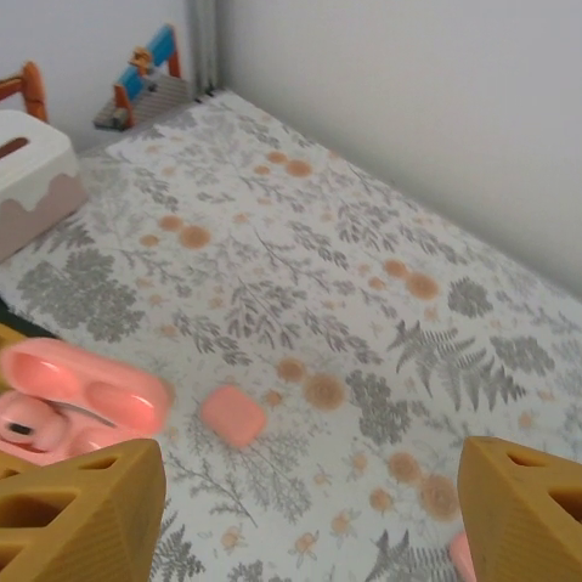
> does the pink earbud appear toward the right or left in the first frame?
Left.
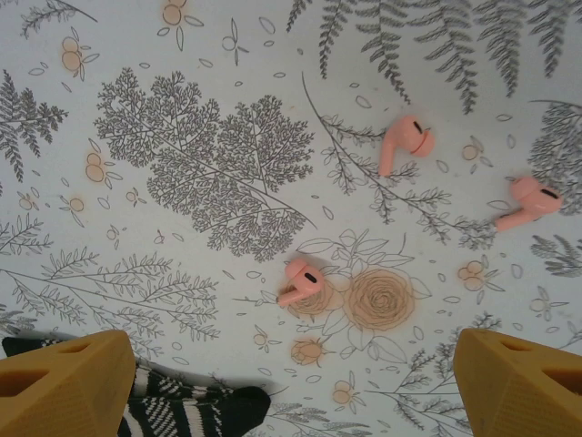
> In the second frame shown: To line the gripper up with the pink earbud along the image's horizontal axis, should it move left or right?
Right.
